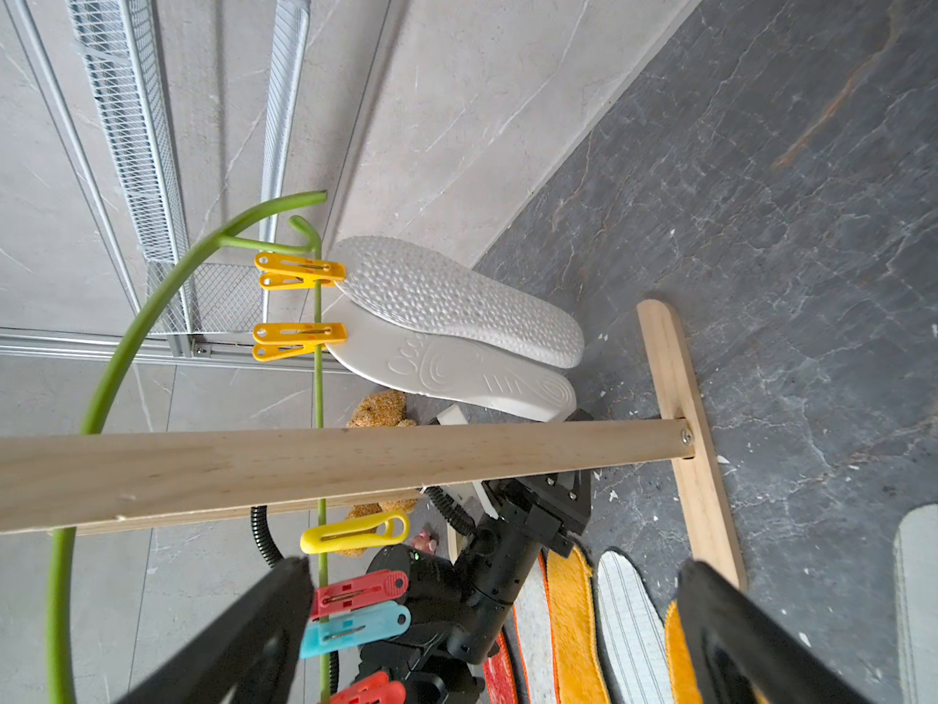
Which border of the frame, left or right, lies nearest the yellow clip at pixel (x=291, y=272)?
Left.
If a cord tied at the lens exactly reached the teal clip at pixel (x=377, y=622), would it be too short for the white insole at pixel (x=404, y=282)?
Yes.
